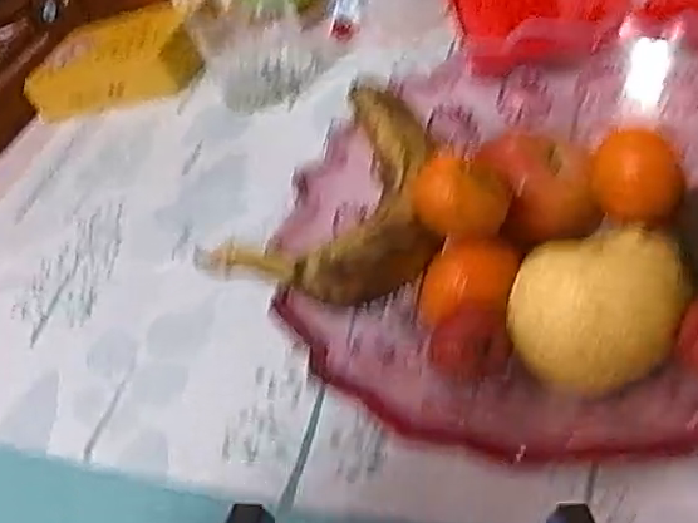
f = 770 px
If someone blew on the yellow pear from the side facing the middle of the photo, which way would it drift in the image, left or right? Answer in JSON.
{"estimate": "right"}
One statement says the yellow pear is right of the image centre; another says it is left. Which should be rejected, the first or the second? Answer in JSON.
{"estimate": "the second"}
Turn the image a quarter turn anticlockwise: which of the small orange at x=639, y=177 or the yellow pear is then nearer the right-hand edge? Answer in JSON.
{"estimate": "the yellow pear"}
